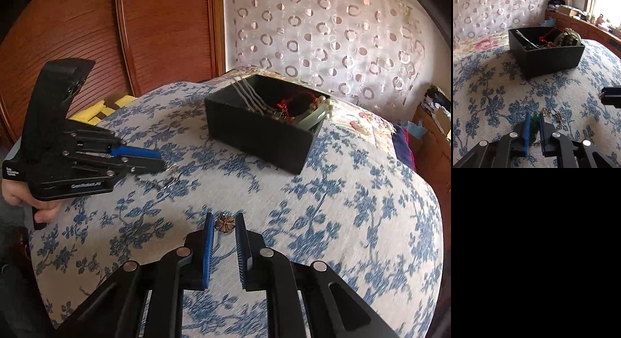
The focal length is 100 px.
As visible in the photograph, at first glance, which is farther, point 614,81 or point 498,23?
point 498,23

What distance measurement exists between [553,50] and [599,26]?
4.776ft

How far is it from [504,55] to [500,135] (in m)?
0.18

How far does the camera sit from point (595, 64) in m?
0.24

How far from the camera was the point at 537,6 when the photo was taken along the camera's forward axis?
5.282 feet

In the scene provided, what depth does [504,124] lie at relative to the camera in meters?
0.12

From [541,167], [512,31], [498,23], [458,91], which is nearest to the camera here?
[541,167]

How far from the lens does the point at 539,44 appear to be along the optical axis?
258 millimetres

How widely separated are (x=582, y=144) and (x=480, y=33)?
212.3 cm

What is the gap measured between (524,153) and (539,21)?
233.6cm

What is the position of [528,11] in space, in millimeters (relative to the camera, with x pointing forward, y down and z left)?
(1631, -1510, 153)

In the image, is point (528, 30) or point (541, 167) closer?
point (541, 167)

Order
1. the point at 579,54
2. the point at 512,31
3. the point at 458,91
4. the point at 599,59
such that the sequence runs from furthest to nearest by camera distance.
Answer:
the point at 599,59, the point at 512,31, the point at 579,54, the point at 458,91

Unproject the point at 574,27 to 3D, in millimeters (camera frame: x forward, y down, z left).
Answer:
(1367, -941, -614)

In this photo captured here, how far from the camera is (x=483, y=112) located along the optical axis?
4.97 inches

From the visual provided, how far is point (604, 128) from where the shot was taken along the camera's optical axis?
0.12 meters

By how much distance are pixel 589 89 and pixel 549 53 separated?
0.10 m

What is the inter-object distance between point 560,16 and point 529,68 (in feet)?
6.18

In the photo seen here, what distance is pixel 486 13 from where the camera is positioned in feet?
4.26

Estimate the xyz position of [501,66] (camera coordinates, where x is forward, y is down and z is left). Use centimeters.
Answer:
(19.8, -3.8, 7.4)

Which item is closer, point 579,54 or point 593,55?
point 579,54

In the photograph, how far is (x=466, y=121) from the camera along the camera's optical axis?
112 mm

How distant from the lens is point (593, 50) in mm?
304
